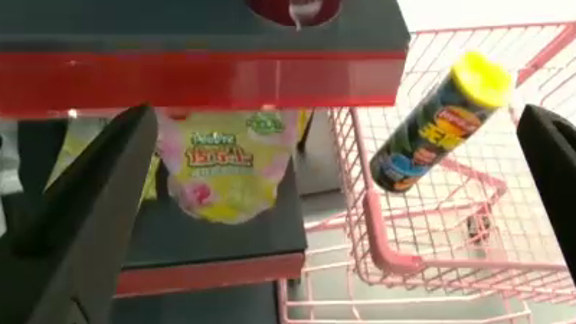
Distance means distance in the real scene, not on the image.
Input: Distance, the point at (212, 268) to the point at (35, 105)?
Output: 16.2 in
Input: What depth would a depth sensor at the camera report for the point at (35, 105)?
Output: 10.7 in
Input: Tell me the distance from the viewpoint to the yellow lid located at (483, 79).
Output: 18.0 in
